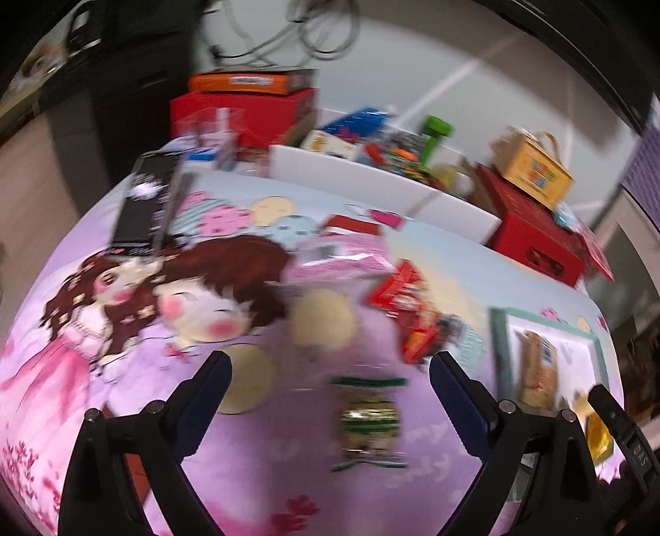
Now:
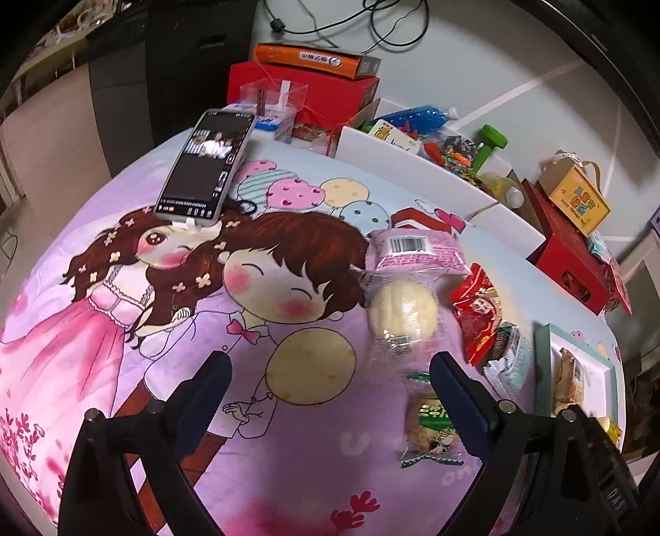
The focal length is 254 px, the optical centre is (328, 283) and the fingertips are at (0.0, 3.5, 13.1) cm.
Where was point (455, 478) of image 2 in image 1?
[403, 480]
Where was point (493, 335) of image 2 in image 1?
[431, 330]
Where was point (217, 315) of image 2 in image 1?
[158, 340]
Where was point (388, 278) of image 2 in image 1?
[307, 288]
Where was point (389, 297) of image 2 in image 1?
[307, 306]
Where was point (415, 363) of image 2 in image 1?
[339, 369]
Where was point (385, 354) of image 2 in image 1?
[308, 362]
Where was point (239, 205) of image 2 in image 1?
[173, 239]
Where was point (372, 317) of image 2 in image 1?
[294, 328]
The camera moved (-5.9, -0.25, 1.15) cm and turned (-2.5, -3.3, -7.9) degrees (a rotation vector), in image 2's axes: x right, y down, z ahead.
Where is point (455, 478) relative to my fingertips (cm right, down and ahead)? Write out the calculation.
In image 1: (403, 480)
Lens distortion: too large to triangulate
Estimated depth ≈ 14.6 cm
Right of the camera ≈ 10.6 cm
Down from the camera ≈ 16.3 cm
From the fingertips = (right, down, depth) − fingertips = (10.6, 16.3, 14.6) − (0.0, 3.5, 13.1) = (10.6, 12.8, 1.5) cm
Between the fingers? no
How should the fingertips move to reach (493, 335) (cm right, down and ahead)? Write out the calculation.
In image 1: (431, 330)
Lens distortion: too large to triangulate
Estimated depth ≈ 20.0 cm
Right of the camera ≈ 15.5 cm
Down from the camera ≈ 4.9 cm
From the fingertips = (right, down, depth) − fingertips = (15.5, 4.9, 20.0) − (0.0, 3.5, 13.1) = (15.5, 1.4, 6.9) cm
Between the fingers? no
